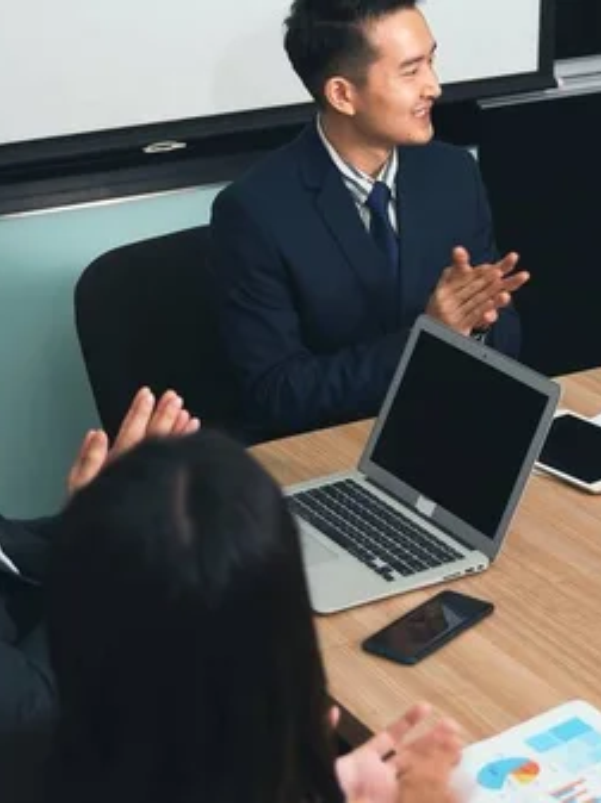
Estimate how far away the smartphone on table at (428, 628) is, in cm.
196.3
